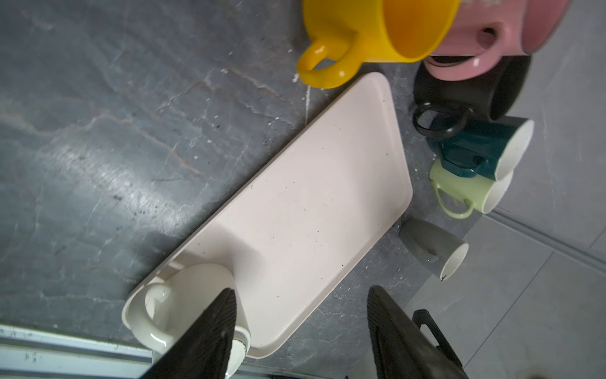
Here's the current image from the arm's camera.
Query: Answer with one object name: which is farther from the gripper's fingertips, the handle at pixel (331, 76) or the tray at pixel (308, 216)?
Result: The tray.
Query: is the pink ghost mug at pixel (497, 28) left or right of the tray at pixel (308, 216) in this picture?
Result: Right.
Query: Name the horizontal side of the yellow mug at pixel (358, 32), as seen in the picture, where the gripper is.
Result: Left.
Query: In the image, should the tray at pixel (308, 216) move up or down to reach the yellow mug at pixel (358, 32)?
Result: Up.
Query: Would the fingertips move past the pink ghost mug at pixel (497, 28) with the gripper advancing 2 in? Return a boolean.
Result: False
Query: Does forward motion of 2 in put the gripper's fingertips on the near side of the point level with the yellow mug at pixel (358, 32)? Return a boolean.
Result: True
